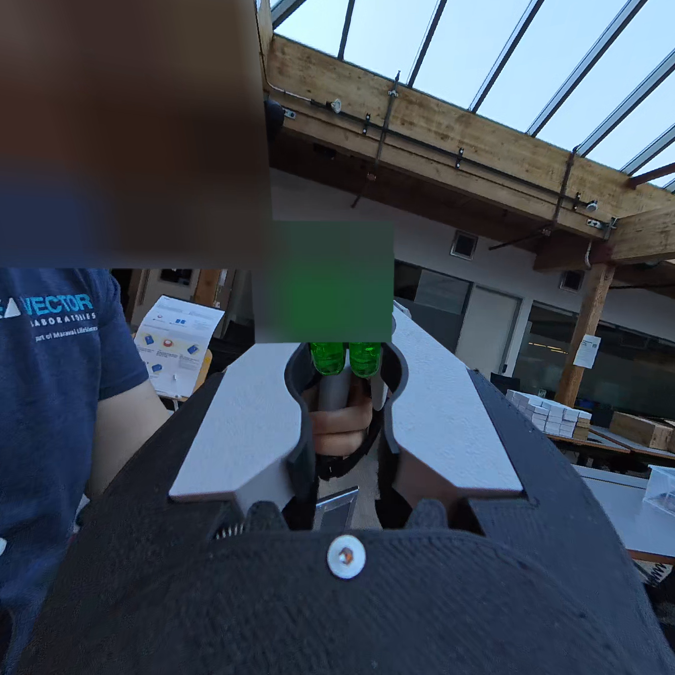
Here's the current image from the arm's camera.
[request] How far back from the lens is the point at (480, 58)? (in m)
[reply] 3.423 meters
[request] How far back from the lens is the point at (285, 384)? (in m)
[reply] 0.090 meters
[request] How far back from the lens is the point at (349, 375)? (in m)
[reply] 0.240 meters
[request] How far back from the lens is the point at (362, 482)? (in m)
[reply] 2.768 meters
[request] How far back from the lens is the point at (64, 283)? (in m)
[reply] 0.282 meters
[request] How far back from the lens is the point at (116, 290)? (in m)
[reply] 0.370 meters
